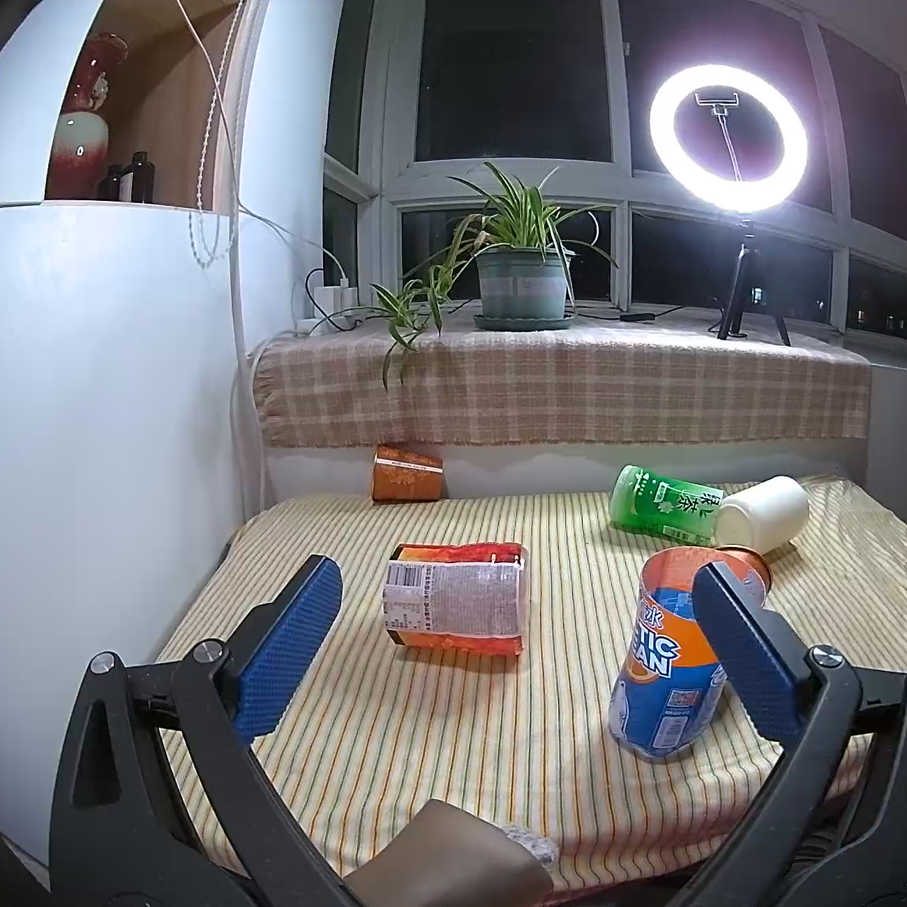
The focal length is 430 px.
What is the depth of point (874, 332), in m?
1.230
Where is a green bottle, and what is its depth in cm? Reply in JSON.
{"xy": [648, 501], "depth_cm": 42.6}
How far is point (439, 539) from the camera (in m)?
0.445
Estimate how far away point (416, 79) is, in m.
0.920
